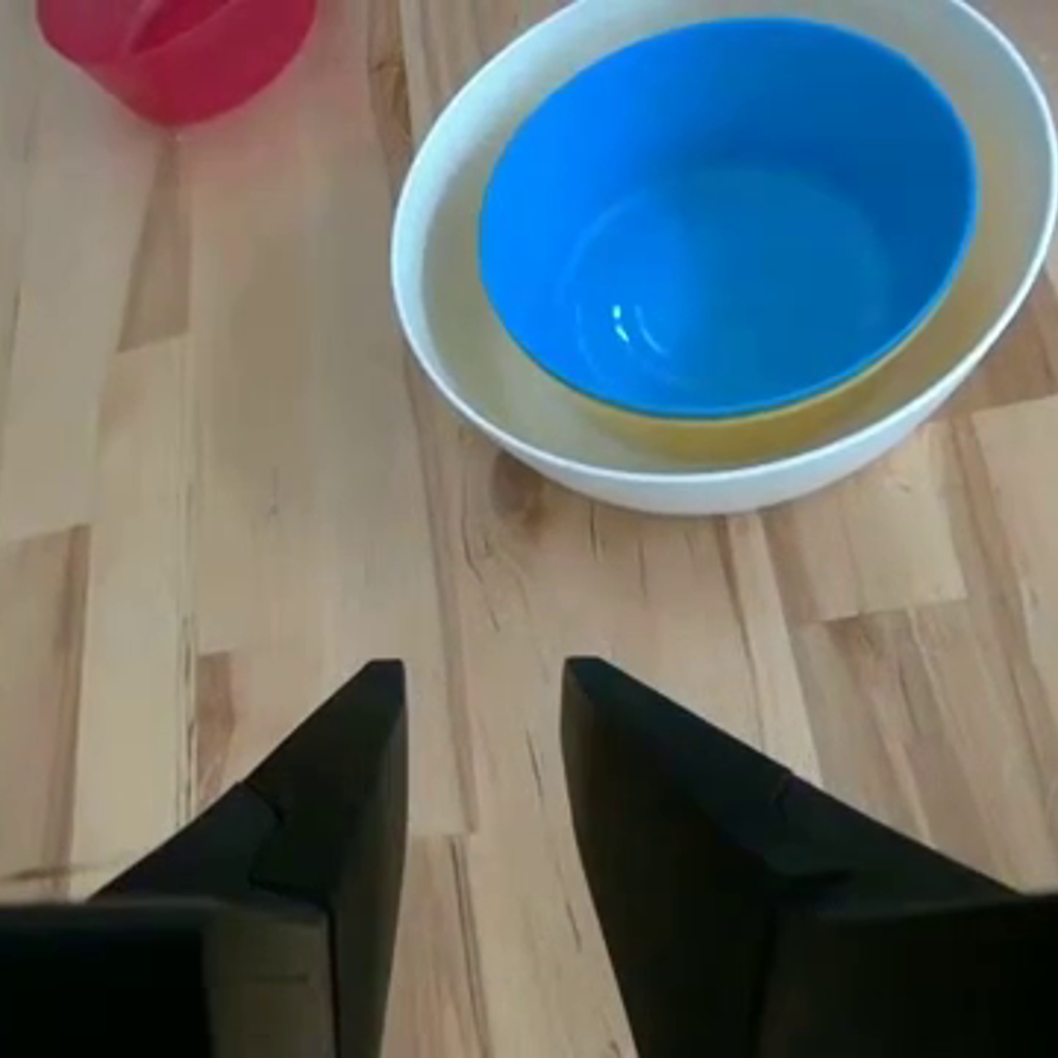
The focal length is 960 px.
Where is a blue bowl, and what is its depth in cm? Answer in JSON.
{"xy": [730, 210], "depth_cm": 27.8}
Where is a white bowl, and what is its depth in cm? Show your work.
Pixel: (509, 398)
Edges: (392, 257), (1044, 257)
Size in pixels = 1044 - 392 = 652 px
Actual size: about 15.4 cm
Distance = focal length * actual size / size in pixels = 960 * 15.4 / 652 = 22.7 cm
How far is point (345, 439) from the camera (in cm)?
32.0
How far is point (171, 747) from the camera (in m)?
0.300
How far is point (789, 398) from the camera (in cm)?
20.9
